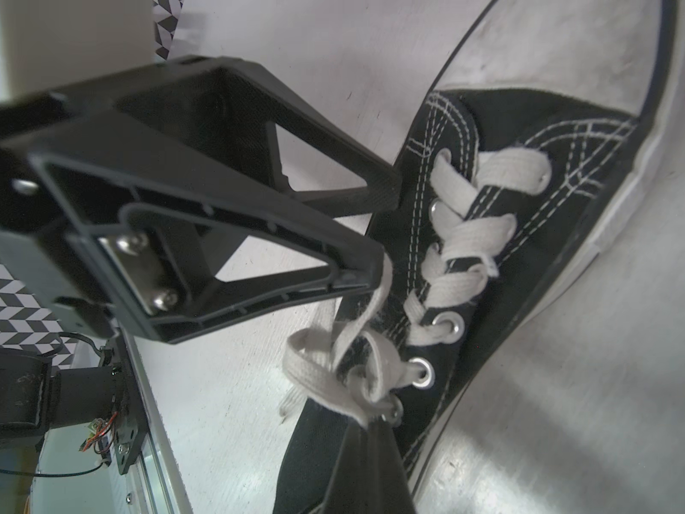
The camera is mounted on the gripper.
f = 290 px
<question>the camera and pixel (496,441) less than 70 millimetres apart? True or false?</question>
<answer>False.</answer>
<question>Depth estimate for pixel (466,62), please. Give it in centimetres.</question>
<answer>11.2 centimetres.</answer>
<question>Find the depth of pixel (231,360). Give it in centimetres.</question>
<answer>23.0 centimetres.</answer>
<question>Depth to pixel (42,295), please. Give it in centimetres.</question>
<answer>9.1 centimetres.</answer>
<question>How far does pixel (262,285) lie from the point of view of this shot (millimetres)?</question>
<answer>95 millimetres.</answer>
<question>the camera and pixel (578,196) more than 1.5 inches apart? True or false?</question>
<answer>True.</answer>
